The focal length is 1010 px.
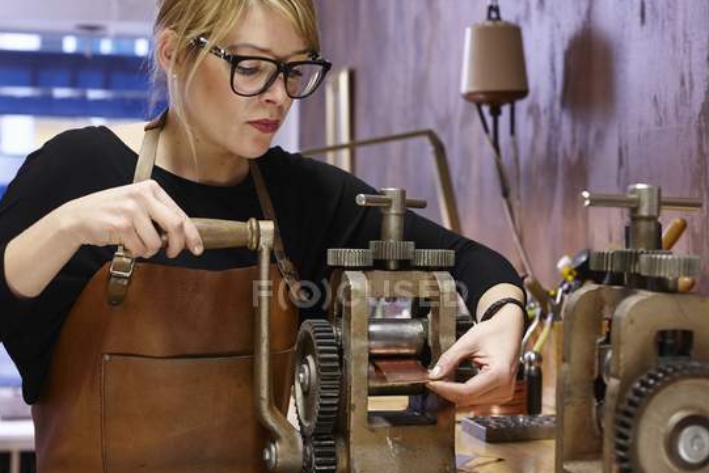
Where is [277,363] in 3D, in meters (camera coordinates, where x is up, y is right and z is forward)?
(-0.21, -0.13, 1.68)

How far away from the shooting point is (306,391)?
143cm

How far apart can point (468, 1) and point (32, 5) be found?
3.30 meters

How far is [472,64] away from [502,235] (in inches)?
21.9

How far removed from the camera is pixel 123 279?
1508mm

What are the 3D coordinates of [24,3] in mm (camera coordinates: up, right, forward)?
(1296, -1835, 5609)

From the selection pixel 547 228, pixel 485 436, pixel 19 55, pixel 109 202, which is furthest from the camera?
pixel 19 55

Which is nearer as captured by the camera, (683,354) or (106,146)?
(683,354)

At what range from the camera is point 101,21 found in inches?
224

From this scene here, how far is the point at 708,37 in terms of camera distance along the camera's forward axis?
1866mm

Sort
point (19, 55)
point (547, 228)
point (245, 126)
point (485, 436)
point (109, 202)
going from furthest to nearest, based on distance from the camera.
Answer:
point (19, 55) → point (547, 228) → point (485, 436) → point (245, 126) → point (109, 202)

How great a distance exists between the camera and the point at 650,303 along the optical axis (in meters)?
1.08

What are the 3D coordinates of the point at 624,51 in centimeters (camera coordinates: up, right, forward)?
(40, 59, 219)

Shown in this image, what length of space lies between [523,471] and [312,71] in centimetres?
79

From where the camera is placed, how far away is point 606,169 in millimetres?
2280

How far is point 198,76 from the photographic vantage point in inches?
62.4

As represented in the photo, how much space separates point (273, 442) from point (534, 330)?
1071 mm

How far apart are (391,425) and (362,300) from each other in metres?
0.18

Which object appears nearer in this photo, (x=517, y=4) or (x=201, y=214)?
(x=201, y=214)

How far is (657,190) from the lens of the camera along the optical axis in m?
1.18

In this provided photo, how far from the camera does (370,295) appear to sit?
138 centimetres

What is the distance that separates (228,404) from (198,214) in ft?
1.06

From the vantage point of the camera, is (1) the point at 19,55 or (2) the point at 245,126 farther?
(1) the point at 19,55
